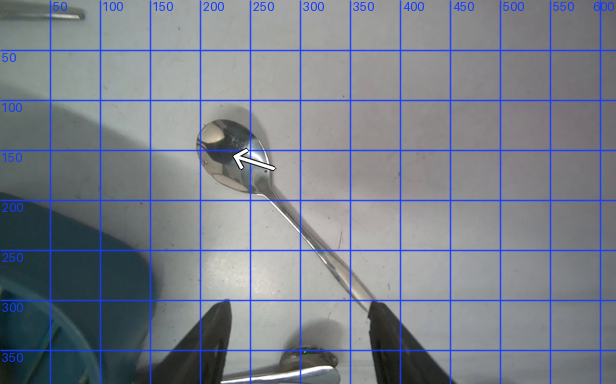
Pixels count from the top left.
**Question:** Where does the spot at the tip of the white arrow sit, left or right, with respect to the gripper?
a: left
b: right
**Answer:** a

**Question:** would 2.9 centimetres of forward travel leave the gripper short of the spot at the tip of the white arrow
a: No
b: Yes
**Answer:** b

